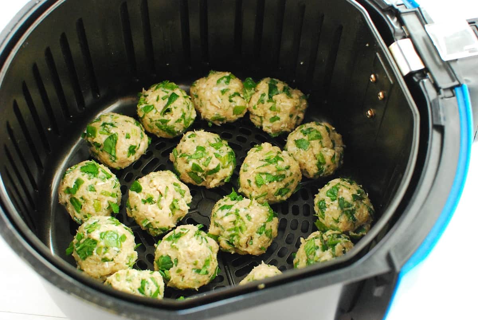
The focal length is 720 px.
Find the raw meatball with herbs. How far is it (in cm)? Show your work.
Position in the image: (103, 246)
Edge pixels: (66, 248), (134, 246)
Size in the image = √((134 - 66)² + (248 - 246)²) = 68 px
True size ≈ 4.2 cm
Depth = focal length × true size / size in the image = 720 × 4.2 / 68 = 44.5 cm
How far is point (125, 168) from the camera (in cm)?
50.8
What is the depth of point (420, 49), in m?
0.411
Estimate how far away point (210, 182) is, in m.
0.489
